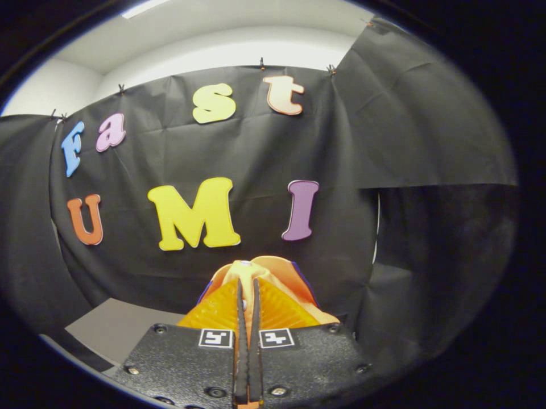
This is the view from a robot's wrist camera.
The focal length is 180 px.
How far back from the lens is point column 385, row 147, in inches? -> 20.8 inches.
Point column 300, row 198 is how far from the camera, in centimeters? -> 74.3 centimeters.
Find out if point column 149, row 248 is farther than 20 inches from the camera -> Yes.
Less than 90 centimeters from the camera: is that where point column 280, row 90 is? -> Yes.
